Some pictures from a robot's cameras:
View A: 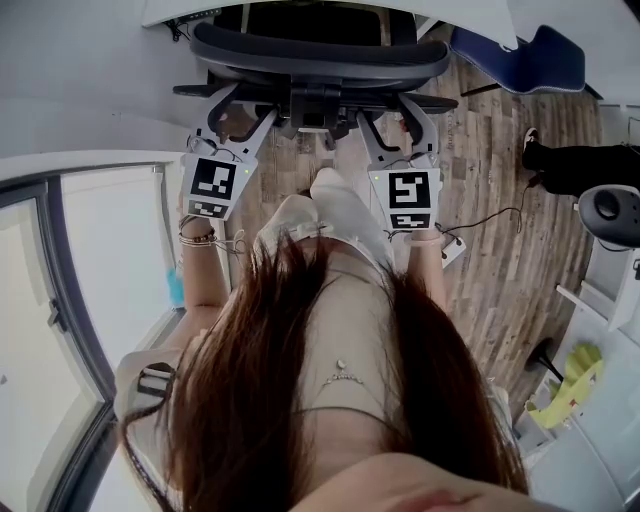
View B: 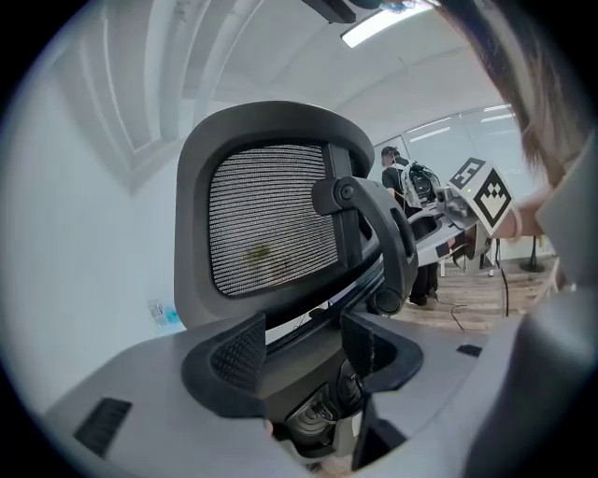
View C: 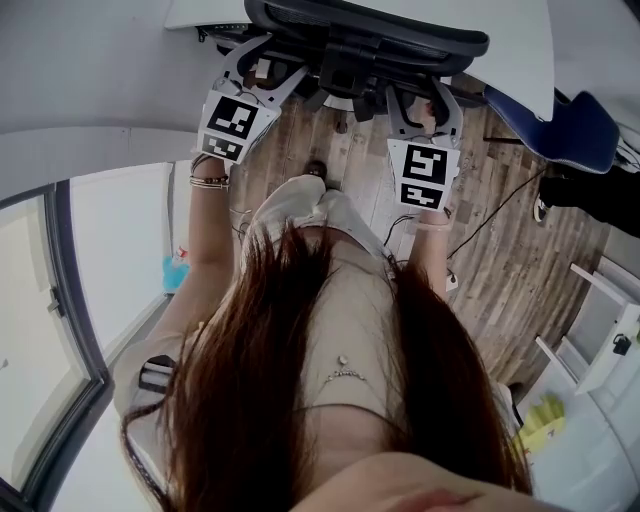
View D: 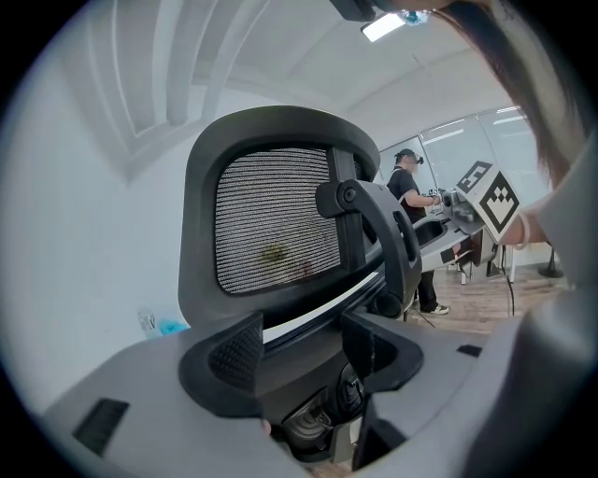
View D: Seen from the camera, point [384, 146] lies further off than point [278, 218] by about 202.5 centimeters.
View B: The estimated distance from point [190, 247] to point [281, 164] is 9.5 centimeters.
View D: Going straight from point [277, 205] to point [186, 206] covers 7.0 centimeters.
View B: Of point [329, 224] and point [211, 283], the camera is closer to point [211, 283].
